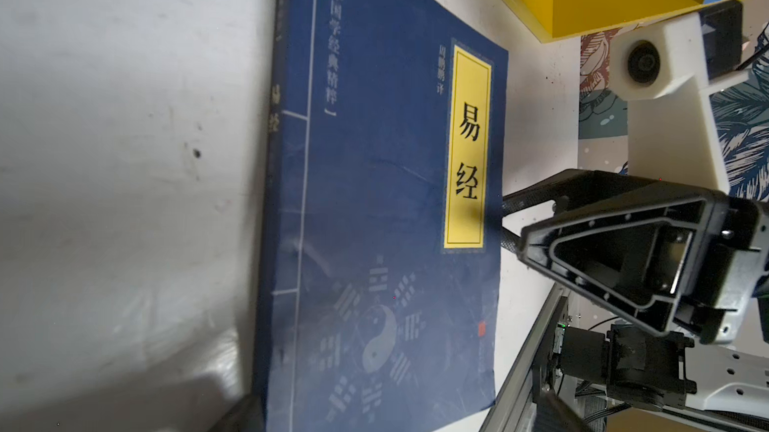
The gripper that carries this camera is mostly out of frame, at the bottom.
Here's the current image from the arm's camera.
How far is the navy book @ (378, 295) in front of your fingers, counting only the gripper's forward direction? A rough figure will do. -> Something like 4 centimetres.
